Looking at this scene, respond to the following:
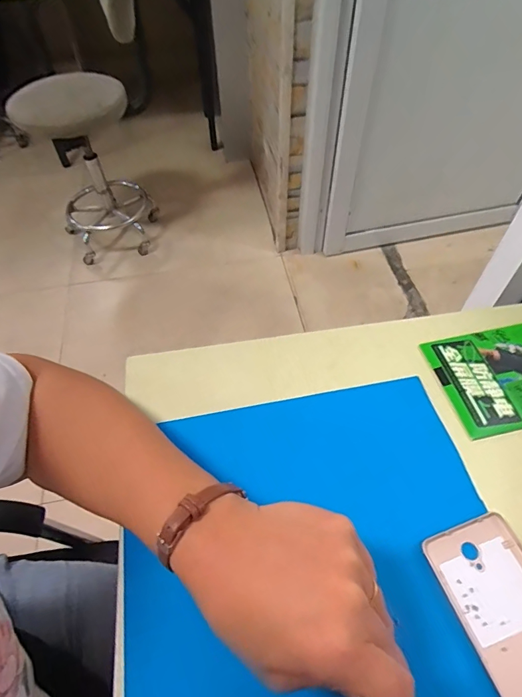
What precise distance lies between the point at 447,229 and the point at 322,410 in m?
1.48

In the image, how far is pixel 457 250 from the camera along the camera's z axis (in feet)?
5.24

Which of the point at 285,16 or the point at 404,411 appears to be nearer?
the point at 404,411

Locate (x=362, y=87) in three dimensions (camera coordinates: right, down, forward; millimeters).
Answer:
(279, -717, 1144)

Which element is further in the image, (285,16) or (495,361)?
(285,16)

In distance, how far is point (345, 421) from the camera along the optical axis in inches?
14.96

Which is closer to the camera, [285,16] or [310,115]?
[285,16]

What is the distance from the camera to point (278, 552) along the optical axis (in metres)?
0.22

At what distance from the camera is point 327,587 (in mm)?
201

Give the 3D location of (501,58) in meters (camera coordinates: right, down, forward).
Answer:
(0.691, -0.829, 1.190)

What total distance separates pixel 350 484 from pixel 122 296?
4.397 feet

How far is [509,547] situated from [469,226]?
1.57m

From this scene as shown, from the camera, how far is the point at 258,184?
1.86m

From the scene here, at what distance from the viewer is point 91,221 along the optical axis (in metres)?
1.62

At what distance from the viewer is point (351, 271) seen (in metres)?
1.57

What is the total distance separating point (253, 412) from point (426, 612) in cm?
20.1

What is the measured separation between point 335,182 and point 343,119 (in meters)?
0.20

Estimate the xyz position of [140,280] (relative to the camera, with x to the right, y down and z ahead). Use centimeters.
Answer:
(-44.5, -24.8, 153.3)

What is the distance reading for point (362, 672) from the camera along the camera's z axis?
0.607 ft

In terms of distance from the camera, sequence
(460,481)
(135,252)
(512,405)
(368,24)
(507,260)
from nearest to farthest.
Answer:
(460,481) < (512,405) < (507,260) < (368,24) < (135,252)

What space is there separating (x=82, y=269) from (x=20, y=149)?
866 mm

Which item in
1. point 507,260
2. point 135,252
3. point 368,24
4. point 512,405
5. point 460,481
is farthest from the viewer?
point 135,252

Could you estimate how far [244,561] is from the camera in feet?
0.73
